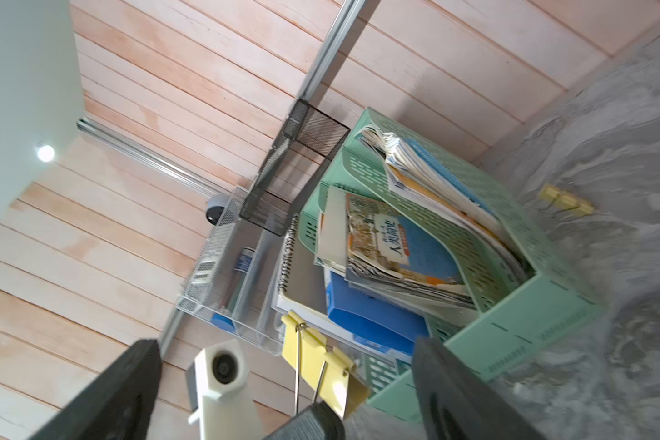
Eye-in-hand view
> Work out how much the end effector should move sideways and vertically to point at the yellow clip located at <343, 392>.
2.6 cm to the right and 6.2 cm down should do it.
> Is the file organizer located at <528, 314> left or right of the gripper, and by how much?
Around 27.1 cm to the right.
> From the tips of the fingers, how far forward along the approach axis is the file organizer located at <528, 314>?
Close to 18.6 cm.
> After going 1 cm forward, am I still short of the yellow clip located at <343, 392>? Write 1 for yes and 0 for no.
1
